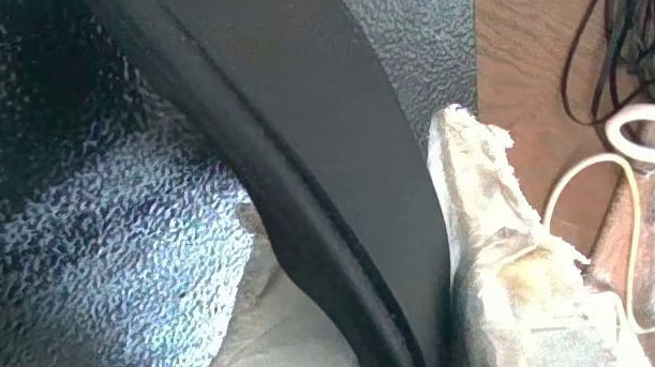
[INFO] more remote of the surface at <44, 40> and the surface at <92, 254>: the surface at <92, 254>
[INFO] viewer distance to the surface at <196, 239>: 8.9 in
[INFO] measured depth of the surface at <84, 40>: 7.2 in
